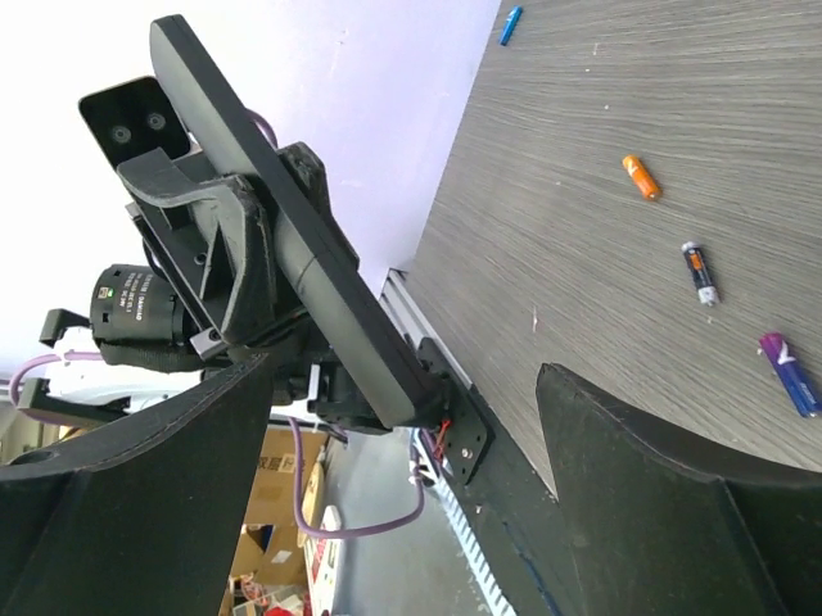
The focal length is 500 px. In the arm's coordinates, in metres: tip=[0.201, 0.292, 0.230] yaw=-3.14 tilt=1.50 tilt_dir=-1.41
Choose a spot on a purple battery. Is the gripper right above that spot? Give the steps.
Purple battery: at (775, 347)
Going straight down, the gripper lands at: (403, 368)
Error right in the image ≈ -0.001 m
Error up in the image ≈ 0.049 m
Image right, in the arm's axes = (cos(yaw), sin(yaw)) = (cos(-3.14), sin(-3.14)) = (-1.000, -0.002)
Image up, in the arm's axes = (-sin(yaw), cos(yaw)) = (0.002, -1.000)
Move = error right · image right + error up · image up = -0.001 · (-1.000, -0.002) + 0.049 · (0.002, -1.000) = (0.001, -0.049) m
Target = tip + move = (0.201, 0.292) + (0.001, -0.049) = (0.202, 0.243) m
Length of the move = √(0.001² + (-0.049)²) = 0.049 m
Lined up (within 0.02 m)? 0.049 ≥ 0.02, so no
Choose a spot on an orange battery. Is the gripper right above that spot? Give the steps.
Orange battery: at (635, 167)
Going straight down, the gripper lands at: (403, 368)
Error right in the image ≈ -0.042 m (as if seen from straight overhead; perspective puts the point's pixel right of the landing spot)
Error up in the image ≈ 0.207 m
Image right, in the arm's axes = (cos(yaw), sin(yaw)) = (cos(-3.14), sin(-3.14)) = (-1.000, -0.002)
Image up, in the arm's axes = (-sin(yaw), cos(yaw)) = (0.002, -1.000)
Move = error right · image right + error up · image up = -0.042 · (-1.000, -0.002) + 0.207 · (0.002, -1.000) = (0.042, -0.207) m
Target = tip + move = (0.201, 0.292) + (0.042, -0.207) = (0.243, 0.085) m
Length of the move = √(0.042² + (-0.207)²) = 0.211 m
Lined up (within 0.02 m)? 0.211 ≥ 0.02, so no
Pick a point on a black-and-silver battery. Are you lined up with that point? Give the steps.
Black-and-silver battery: at (695, 259)
Going straight down, the gripper lands at: (403, 368)
Error right in the image ≈ -0.024 m (as if seen from straight overhead; perspective puts the point's pixel right of the landing spot)
Error up in the image ≈ 0.116 m
Image right, in the arm's axes = (cos(yaw), sin(yaw)) = (cos(-3.14), sin(-3.14)) = (-1.000, -0.002)
Image up, in the arm's axes = (-sin(yaw), cos(yaw)) = (0.002, -1.000)
Move = error right · image right + error up · image up = -0.024 · (-1.000, -0.002) + 0.116 · (0.002, -1.000) = (0.024, -0.116) m
Target = tip + move = (0.201, 0.292) + (0.024, -0.116) = (0.225, 0.176) m
Length of the move = √(0.024² + (-0.116)²) = 0.118 m
Lined up (within 0.02 m)? 0.118 ≥ 0.02, so no
